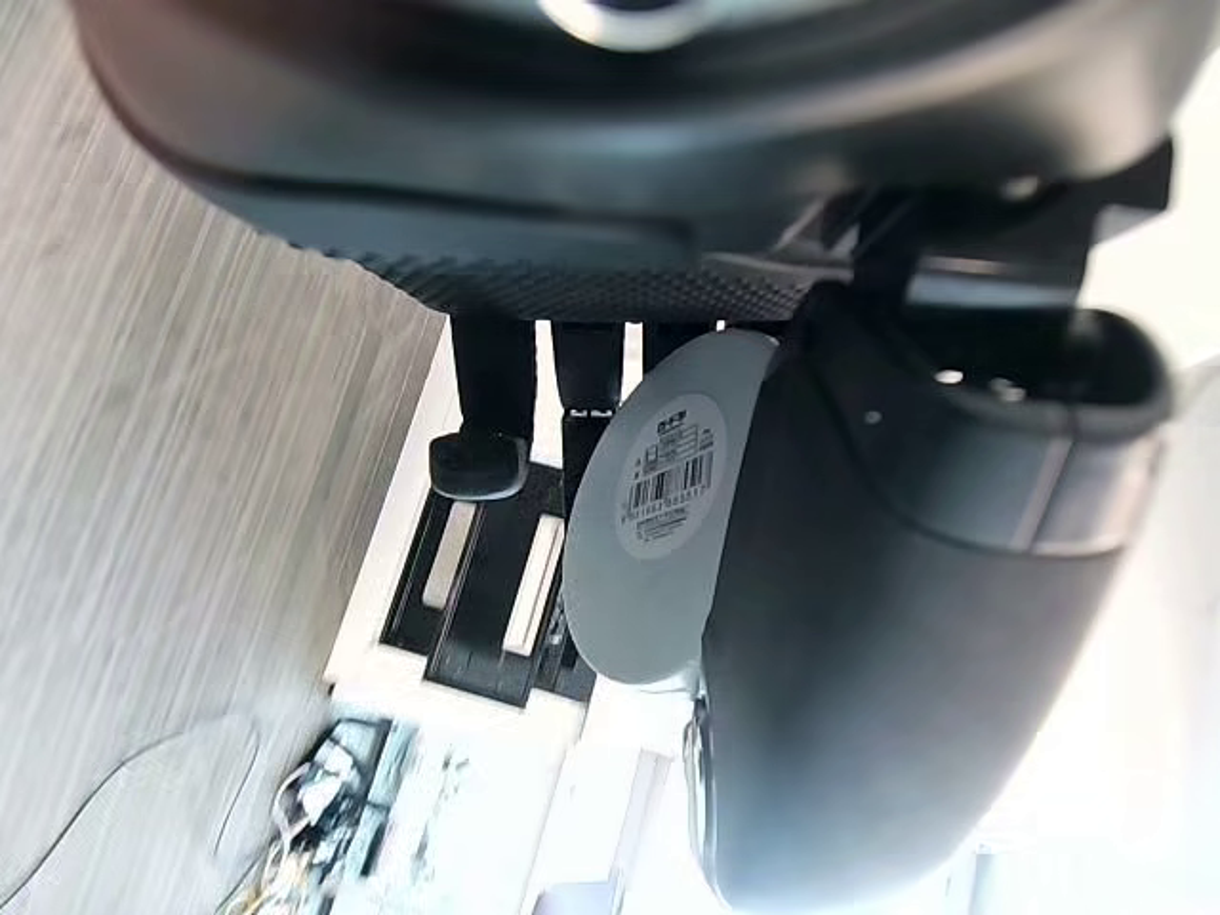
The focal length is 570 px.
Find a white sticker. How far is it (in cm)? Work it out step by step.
Position in the image: (675, 458)
Opposite edges: (646, 556), (697, 395)
Size in the image = sqrt((697 - 646)^2 + (556 - 395)^2) = 169 px
Real size ≈ 2.8 cm
Depth = focal length * real size / size in the image = 570 * 2.8 / 169 = 9.4 cm
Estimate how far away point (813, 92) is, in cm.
3.9
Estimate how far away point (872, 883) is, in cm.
5.8
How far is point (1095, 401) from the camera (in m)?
0.043
